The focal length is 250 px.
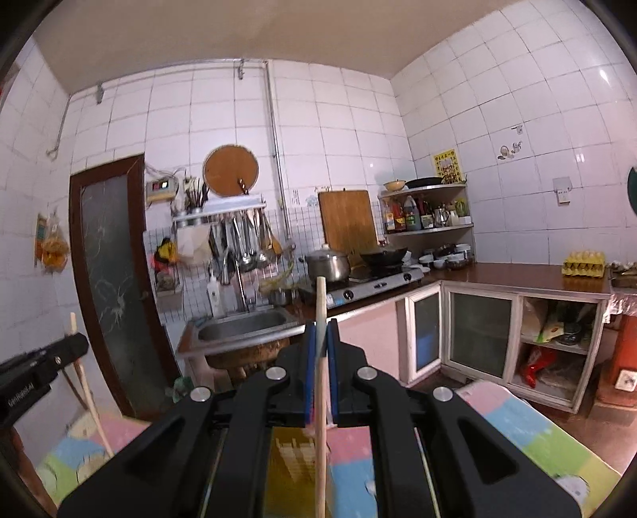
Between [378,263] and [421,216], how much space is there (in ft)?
2.234

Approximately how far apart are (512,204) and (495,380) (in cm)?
120.2

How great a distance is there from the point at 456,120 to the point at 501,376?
192.5 centimetres

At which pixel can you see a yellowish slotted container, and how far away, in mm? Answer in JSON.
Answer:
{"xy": [295, 458], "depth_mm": 252}

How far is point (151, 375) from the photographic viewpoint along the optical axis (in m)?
1.264

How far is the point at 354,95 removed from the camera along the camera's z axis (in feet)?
6.121

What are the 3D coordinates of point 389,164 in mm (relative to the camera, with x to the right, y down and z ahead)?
(628, -866, 2009)

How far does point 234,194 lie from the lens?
1470 millimetres

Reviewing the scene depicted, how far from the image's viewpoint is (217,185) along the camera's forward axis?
1419 mm

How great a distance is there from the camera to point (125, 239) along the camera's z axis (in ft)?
3.960

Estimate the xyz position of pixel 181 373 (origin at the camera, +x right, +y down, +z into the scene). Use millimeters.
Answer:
(-938, 757, 1349)

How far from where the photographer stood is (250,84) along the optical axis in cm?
148.6

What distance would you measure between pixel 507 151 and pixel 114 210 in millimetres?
2722

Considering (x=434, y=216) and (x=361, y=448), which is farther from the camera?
(x=434, y=216)

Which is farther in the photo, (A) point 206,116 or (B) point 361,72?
(B) point 361,72

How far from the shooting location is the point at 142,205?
1.237m

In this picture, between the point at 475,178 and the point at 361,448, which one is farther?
the point at 475,178

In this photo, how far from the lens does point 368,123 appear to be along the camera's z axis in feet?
6.301
